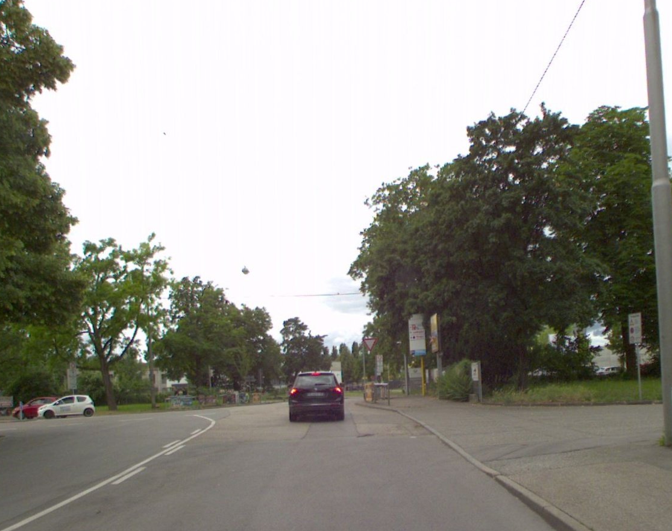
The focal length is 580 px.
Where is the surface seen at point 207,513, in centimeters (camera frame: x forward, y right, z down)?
(629, -147, 277)

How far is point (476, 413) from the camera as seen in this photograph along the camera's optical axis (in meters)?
18.0

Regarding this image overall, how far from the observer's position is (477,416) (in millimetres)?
16610

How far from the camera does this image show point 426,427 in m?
14.7

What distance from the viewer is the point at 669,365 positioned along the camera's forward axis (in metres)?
8.44

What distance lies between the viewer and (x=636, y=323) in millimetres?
31494

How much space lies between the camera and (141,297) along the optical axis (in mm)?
45652

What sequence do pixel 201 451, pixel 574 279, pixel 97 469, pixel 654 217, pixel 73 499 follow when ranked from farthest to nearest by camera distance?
pixel 574 279
pixel 201 451
pixel 97 469
pixel 654 217
pixel 73 499

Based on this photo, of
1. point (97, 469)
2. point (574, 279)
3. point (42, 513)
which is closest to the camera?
point (42, 513)

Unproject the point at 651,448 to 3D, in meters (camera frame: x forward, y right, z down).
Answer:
(8.27, 4.68, 2.64)

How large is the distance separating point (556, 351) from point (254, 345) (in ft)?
155

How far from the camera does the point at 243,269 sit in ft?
107

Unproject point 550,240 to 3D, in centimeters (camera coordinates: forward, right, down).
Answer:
(2237, 807, -87)

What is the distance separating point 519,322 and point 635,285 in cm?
1155

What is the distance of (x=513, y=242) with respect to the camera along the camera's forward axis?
2248cm

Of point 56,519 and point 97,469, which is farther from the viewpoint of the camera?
point 97,469

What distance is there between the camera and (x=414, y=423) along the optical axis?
640 inches

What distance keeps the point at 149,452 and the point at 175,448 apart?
549 mm

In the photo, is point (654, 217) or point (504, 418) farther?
point (504, 418)

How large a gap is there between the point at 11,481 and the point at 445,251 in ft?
59.1

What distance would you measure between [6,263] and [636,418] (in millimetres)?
17405

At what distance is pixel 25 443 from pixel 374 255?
26816mm
